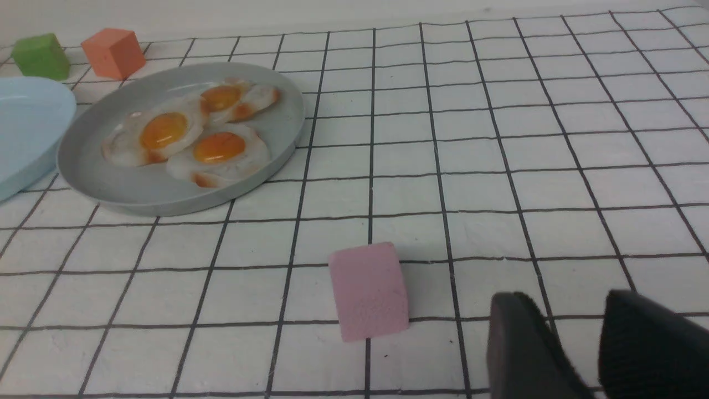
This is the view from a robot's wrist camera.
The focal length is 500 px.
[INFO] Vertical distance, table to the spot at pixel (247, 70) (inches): 0.6
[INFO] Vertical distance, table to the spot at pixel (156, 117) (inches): 0.6
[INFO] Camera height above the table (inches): 9.1
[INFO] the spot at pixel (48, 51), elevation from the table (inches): 1.1
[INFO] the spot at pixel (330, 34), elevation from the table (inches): 0.0
